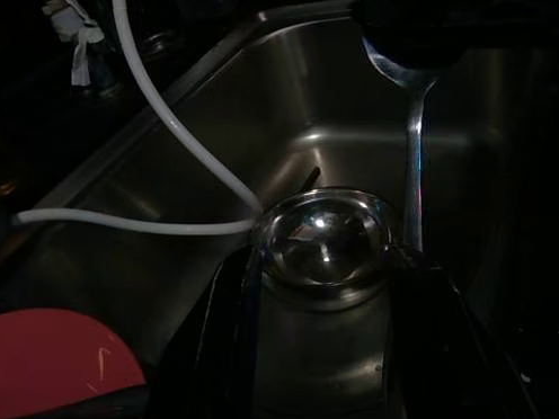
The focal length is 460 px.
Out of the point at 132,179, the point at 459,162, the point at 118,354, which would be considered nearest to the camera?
the point at 118,354

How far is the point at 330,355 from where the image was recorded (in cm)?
45.0

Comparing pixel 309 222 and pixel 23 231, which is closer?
pixel 23 231

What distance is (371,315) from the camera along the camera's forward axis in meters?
0.467

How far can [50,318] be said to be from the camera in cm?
25.0

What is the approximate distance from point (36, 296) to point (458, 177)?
1.550 ft

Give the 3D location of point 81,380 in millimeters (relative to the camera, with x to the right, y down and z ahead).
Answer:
(-96, 83, 223)

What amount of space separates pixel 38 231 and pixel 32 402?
0.681 ft

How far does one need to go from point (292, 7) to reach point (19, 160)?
0.413 meters

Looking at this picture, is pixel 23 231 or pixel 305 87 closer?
pixel 23 231

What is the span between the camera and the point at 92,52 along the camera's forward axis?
1.578ft

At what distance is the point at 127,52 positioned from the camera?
371 mm

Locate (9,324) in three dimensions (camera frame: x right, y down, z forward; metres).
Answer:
(-0.149, 0.064, 0.254)

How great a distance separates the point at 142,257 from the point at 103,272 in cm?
4.9

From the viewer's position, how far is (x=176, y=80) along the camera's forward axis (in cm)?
53.9

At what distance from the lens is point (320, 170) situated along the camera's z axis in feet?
2.170

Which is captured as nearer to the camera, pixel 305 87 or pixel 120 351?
pixel 120 351

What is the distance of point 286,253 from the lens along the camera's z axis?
50.1 centimetres

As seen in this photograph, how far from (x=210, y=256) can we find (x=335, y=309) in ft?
0.556

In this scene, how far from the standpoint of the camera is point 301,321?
0.488 m

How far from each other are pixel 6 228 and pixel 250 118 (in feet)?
1.097

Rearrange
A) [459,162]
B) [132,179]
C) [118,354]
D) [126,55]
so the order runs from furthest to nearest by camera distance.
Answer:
[459,162] > [132,179] > [126,55] > [118,354]

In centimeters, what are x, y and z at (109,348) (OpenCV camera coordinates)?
(-8.2, 6.7, 22.3)
